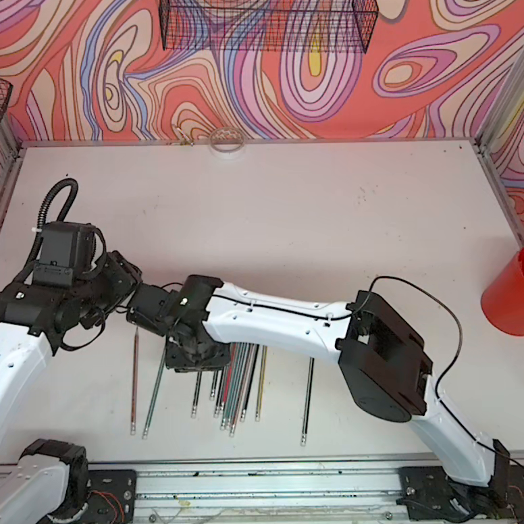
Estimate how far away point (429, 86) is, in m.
1.148
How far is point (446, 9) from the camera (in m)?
1.007
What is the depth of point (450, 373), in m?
0.549
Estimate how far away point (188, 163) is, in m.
1.232
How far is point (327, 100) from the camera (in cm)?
117.8
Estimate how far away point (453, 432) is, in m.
0.591
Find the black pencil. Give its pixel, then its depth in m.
(304, 428), 0.814 m
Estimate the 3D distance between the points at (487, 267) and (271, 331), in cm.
67.0
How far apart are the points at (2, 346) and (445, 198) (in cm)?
97.1
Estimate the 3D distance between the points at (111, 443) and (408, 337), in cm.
54.7
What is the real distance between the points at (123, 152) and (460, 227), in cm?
79.9
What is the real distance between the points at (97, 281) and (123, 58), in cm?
58.4
